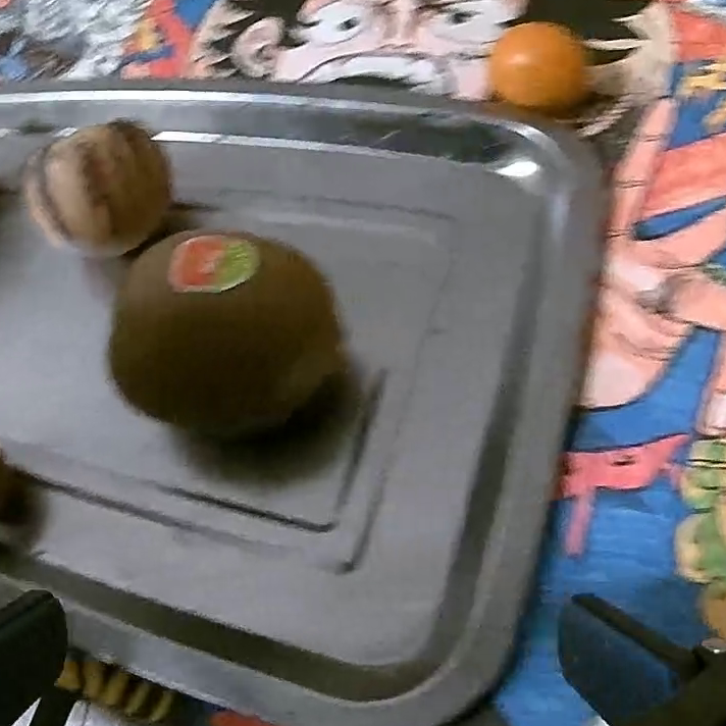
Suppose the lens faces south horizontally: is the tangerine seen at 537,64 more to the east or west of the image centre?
West

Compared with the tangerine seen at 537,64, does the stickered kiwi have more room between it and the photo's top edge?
Yes

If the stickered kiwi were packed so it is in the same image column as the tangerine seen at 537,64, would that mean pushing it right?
Yes

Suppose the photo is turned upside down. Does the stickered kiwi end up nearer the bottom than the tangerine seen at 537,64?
No

